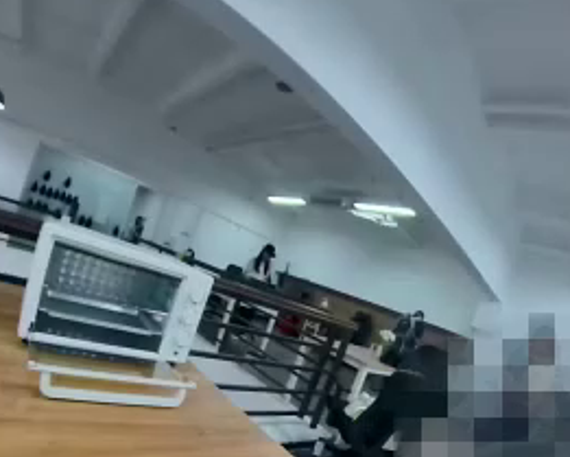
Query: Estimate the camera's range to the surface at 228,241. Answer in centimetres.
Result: The depth is 612.9 centimetres.
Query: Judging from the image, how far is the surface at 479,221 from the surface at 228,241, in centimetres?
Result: Close to 416.3 centimetres.
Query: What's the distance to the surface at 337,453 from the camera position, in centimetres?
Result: The depth is 194.2 centimetres.
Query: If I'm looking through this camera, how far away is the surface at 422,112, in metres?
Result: Looks like 2.732 metres.
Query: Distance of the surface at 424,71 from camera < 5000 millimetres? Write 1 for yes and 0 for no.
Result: 1
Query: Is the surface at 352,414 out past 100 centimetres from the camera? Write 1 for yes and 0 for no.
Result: 1
